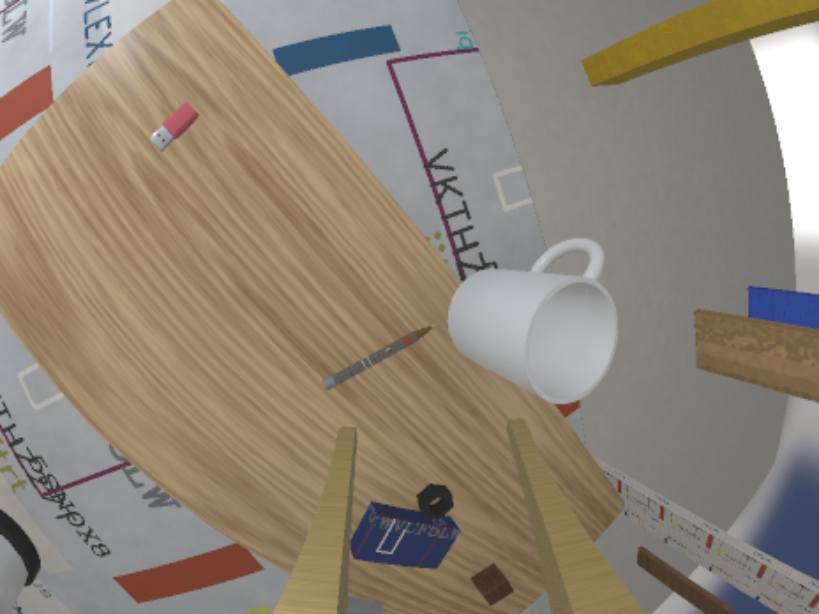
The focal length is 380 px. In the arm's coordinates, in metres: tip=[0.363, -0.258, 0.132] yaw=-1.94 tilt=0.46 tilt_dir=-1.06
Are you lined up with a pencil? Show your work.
Pencil: pixel (375, 359)
Going straight down, the gripper lands at: (362, 349)
Gap right in the image ≈ 0.007 m
Gap up in the image ≈ -0.006 m
Image right, in the arm's axes = (cos(yaw), sin(yaw)) = (cos(-1.94), sin(-1.94)) = (-0.361, -0.933)
Image up, in the arm's axes = (-sin(yaw), cos(yaw)) = (0.933, -0.361)
Move = gap right × image right + gap up × image up = 0.007 × (-0.361, -0.933) + (-0.006) × (0.933, -0.361) = (-0.008, -0.004) m
New position = tip + move = (0.363, -0.258) + (-0.008, -0.004) = (0.355, -0.262) m
Length of the move = √((-0.008)² + (-0.004)²) = 0.009 m
Lined up (within 0.02 m)? 0.009 < 0.02, so yes
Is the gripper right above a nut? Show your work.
Nut: pixel (438, 505)
Going straight down, the gripper lands at: (362, 349)
Gap right in the image ≈ 0.053 m
Gap up in the image ≈ -0.142 m
Image right, in the arm's axes = (cos(yaw), sin(yaw)) = (cos(-1.94), sin(-1.94)) = (-0.361, -0.933)
Image up, in the arm's axes = (-sin(yaw), cos(yaw)) = (0.933, -0.361)
Move = gap right × image right + gap up × image up = 0.053 × (-0.361, -0.933) + (-0.142) × (0.933, -0.361) = (-0.152, 0.002) m
New position = tip + move = (0.363, -0.258) + (-0.152, 0.002) = (0.211, -0.256) m
Length of the move = √((-0.152)² + 0.002²) = 0.152 m
Lined up (within 0.02 m)? 0.152 ≥ 0.02, so no
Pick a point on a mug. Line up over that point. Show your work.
Mug: pixel (560, 332)
Going straight down, the gripper lands at: (362, 349)
Gap right in the image ≈ 0.130 m
Gap up in the image ≈ 0.007 m
Image right, in the arm's axes = (cos(yaw), sin(yaw)) = (cos(-1.94), sin(-1.94)) = (-0.361, -0.933)
Image up, in the arm's axes = (-sin(yaw), cos(yaw)) = (0.933, -0.361)
Move = gap right × image right + gap up × image up = 0.130 × (-0.361, -0.933) + 0.007 × (0.933, -0.361) = (-0.040, -0.124) m
New position = tip + move = (0.363, -0.258) + (-0.040, -0.124) = (0.323, -0.382) m
Length of the move = √((-0.040)² + (-0.124)²) = 0.130 m
Lined up already (within 0.02 m)? 0.130 ≥ 0.02, so no
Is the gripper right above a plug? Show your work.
Plug: pixel (175, 126)
Going straight down, the gripper lands at: (362, 349)
Gap right in the image ≈ -0.118 m
Gap up in the image ≈ 0.150 m
Image right, in the arm's axes = (cos(yaw), sin(yaw)) = (cos(-1.94), sin(-1.94)) = (-0.361, -0.933)
Image up, in the arm's axes = (-sin(yaw), cos(yaw)) = (0.933, -0.361)
Move = gap right × image right + gap up × image up = -0.118 × (-0.361, -0.933) + 0.150 × (0.933, -0.361) = (0.183, 0.056) m
New position = tip + move = (0.363, -0.258) + (0.183, 0.056) = (0.546, -0.202) m
Length of the move = √(0.183² + 0.056²) = 0.191 m
Lined up (within 0.02 m)? 0.191 ≥ 0.02, so no
